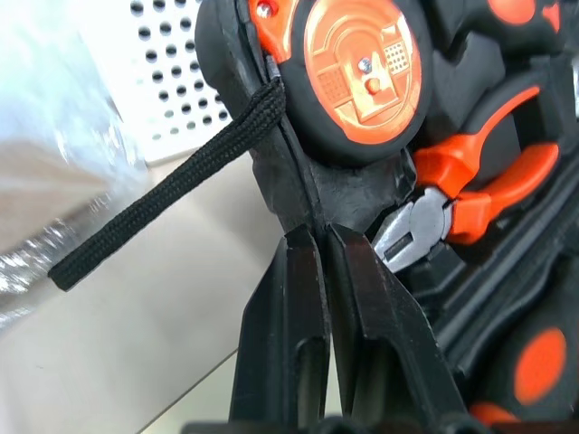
> How far does the camera sit from the pliers?
136 millimeters.
